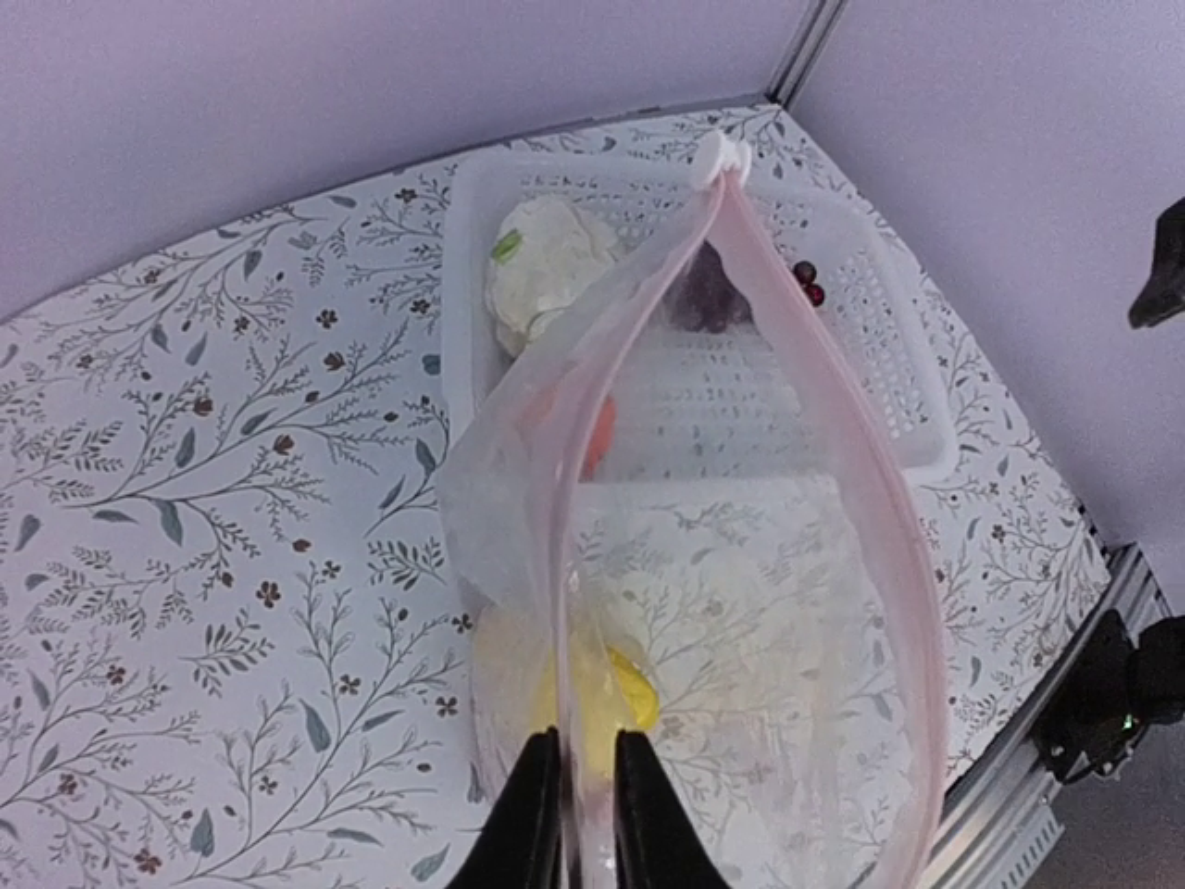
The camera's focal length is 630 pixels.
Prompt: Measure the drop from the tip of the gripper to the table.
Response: 30.4 centimetres.

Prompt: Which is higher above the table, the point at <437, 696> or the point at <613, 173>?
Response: The point at <613, 173>.

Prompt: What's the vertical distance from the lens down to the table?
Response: 40.9 centimetres.

